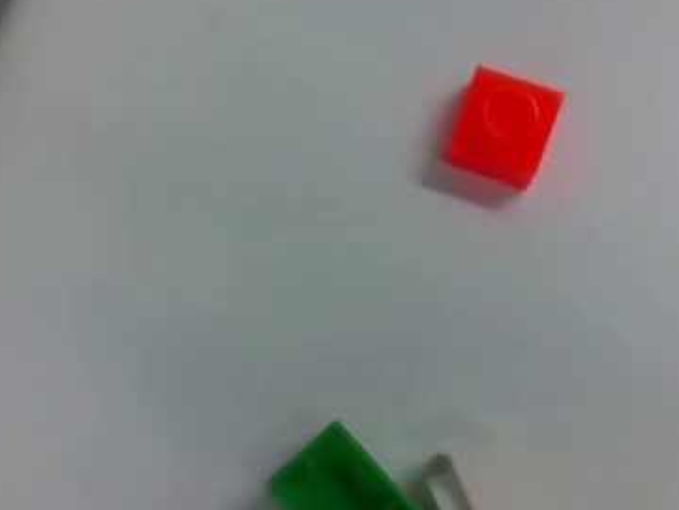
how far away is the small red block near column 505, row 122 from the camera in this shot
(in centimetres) 19.5 cm or so.
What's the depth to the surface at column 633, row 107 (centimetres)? 20.5 cm or so.
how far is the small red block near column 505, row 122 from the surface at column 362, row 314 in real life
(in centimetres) Approximately 4.0 cm.
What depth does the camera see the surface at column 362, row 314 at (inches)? The surface at column 362, row 314 sits about 7.8 in away.
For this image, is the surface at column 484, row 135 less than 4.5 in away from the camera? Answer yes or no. no
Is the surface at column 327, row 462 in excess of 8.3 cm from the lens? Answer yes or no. yes
